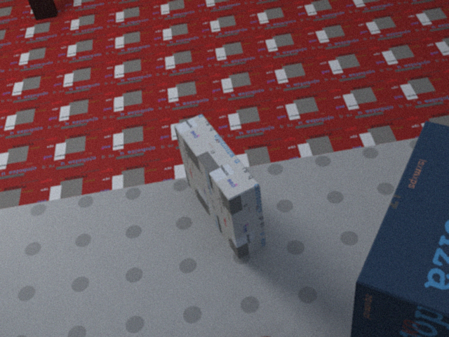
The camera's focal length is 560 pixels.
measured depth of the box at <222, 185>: 39.1 cm
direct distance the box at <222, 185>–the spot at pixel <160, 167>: 140.3 cm
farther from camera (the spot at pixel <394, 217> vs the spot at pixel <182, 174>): the spot at pixel <182, 174>
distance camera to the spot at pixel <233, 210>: 39.1 cm
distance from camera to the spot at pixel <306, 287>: 41.0 cm
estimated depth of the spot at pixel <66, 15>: 249.6 cm
